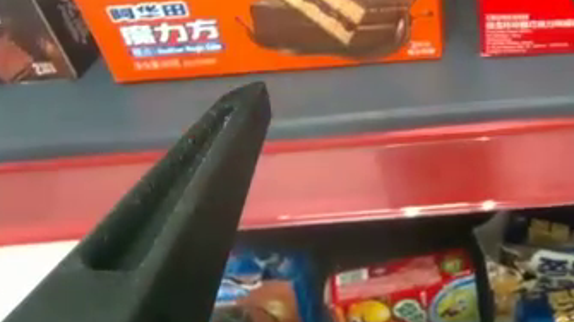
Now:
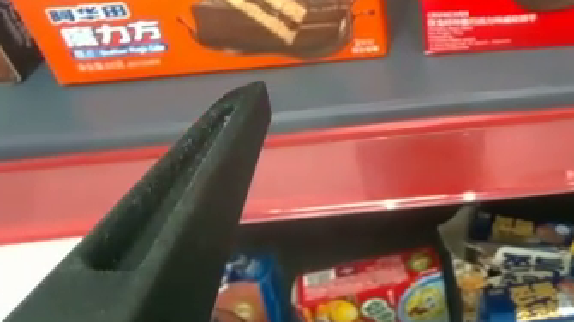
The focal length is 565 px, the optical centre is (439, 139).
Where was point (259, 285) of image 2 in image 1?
[292, 283]
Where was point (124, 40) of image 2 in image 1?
[181, 39]
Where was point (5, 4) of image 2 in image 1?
[64, 1]
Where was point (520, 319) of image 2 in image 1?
out of view
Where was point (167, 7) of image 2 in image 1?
[226, 6]
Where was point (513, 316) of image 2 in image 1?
[551, 321]
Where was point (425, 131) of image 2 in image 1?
[486, 135]
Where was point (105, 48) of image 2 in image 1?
[162, 47]
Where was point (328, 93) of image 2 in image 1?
[385, 95]
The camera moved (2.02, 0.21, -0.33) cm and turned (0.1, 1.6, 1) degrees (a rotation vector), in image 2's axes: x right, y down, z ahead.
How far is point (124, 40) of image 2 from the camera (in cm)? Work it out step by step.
Match in image 1: (181, 39)
Lens distortion: small
Without the rotation = (181, 39) rotated by (-0.1, -1.6, -1) degrees = (160, 43)
Parallax in x = 160 - 124 = 36 px
Pixels from centre = 160 - 439 = -279 px
Depth = (focal length * move right - pixels from centre * move ahead) / parallax = (565 * 2.02 - (-279) * (-0.33)) / 36 = (1141.3 - 92.07) / 36 = 1049.23 / 36 = 29.1 cm
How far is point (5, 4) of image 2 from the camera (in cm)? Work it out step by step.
Match in image 1: (64, 1)
Lens distortion: small
Without the rotation = (64, 1) rotated by (-0.1, -1.6, -1) degrees = (39, 6)
Parallax in x = 39 - 5 = 34 px
Pixels from centre = 39 - 439 = -400 px
Depth = (focal length * move right - pixels from centre * move ahead) / parallax = (565 * 2.02 - (-400) * (-0.33)) / 34 = (1141.3 - 132) / 34 = 1009.3 / 34 = 29.7 cm
